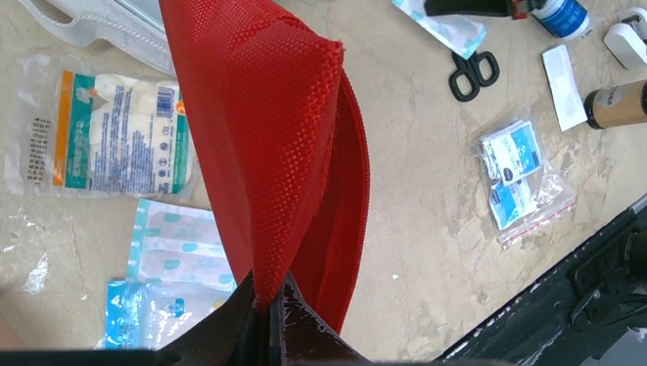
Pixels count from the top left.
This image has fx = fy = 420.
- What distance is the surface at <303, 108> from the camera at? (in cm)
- about 9.3cm
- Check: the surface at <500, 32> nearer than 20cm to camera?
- no
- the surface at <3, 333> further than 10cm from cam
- yes
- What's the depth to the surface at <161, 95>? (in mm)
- about 301mm
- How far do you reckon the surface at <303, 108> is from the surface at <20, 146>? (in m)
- about 0.262m
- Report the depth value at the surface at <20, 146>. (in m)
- about 0.265m
